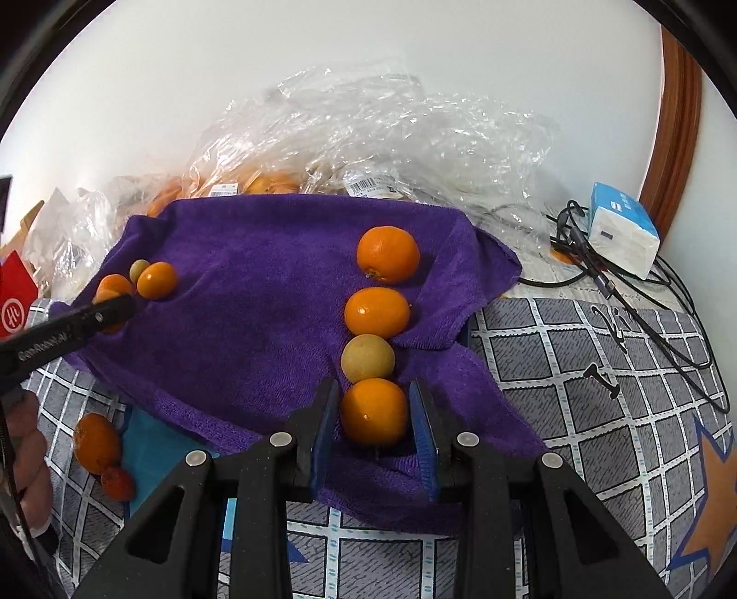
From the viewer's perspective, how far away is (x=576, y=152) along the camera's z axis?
0.282 m

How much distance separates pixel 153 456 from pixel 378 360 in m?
0.149

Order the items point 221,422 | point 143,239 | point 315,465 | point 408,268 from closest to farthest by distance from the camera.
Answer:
point 315,465 < point 221,422 < point 408,268 < point 143,239

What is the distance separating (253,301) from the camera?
19.1 centimetres

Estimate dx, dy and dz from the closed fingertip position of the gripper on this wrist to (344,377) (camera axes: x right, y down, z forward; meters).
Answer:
(-0.016, -0.003, 0.018)

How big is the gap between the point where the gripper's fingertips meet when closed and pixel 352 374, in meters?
0.015

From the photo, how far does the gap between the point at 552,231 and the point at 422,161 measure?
16.4 centimetres

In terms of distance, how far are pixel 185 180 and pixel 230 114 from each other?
0.111m

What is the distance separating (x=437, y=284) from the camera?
180 mm

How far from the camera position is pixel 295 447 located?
7.5cm

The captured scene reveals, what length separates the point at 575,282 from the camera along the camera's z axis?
20.8 cm

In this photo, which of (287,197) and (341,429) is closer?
(341,429)

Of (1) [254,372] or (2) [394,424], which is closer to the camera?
(2) [394,424]

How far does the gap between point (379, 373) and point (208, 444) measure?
102mm

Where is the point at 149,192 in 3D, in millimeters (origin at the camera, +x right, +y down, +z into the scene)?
(-317, -171, 280)

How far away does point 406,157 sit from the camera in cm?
25.9

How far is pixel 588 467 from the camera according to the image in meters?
0.103

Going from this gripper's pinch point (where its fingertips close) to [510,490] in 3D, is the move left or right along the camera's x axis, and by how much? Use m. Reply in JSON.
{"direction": "right", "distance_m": 0.037}

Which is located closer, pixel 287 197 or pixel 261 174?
pixel 287 197

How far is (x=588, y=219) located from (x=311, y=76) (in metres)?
0.400

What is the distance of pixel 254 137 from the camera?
0.932 feet

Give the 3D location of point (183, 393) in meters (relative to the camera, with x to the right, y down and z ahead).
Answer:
(-0.116, 0.048, 0.140)

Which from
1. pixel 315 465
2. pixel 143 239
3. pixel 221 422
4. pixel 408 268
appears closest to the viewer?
pixel 315 465

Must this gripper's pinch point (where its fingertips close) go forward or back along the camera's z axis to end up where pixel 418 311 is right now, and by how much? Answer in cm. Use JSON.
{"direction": "forward", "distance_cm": 4.1}

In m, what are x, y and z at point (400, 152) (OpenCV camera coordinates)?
(0.028, -0.168, 0.260)

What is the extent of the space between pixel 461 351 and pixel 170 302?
220 mm

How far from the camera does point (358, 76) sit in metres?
0.260
